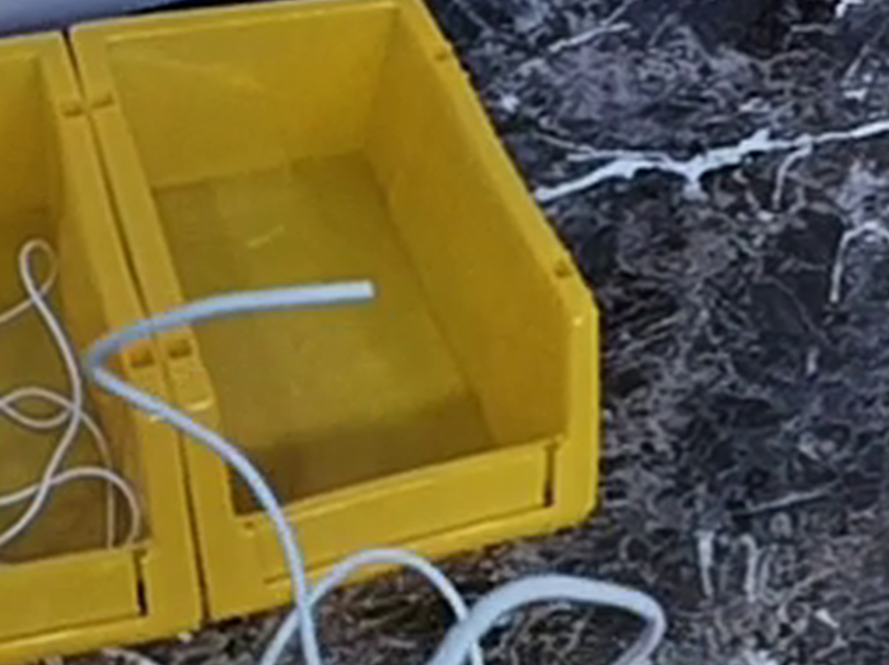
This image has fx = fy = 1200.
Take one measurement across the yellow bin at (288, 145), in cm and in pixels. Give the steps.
Real span ~ 18.0 cm
Edges: (282, 4), (440, 552)
Span in pixels = sqrt((440 - 282)**2 + (552 - 4)**2) = 570 px
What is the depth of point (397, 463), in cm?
37.5
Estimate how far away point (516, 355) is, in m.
0.36
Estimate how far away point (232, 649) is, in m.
0.33
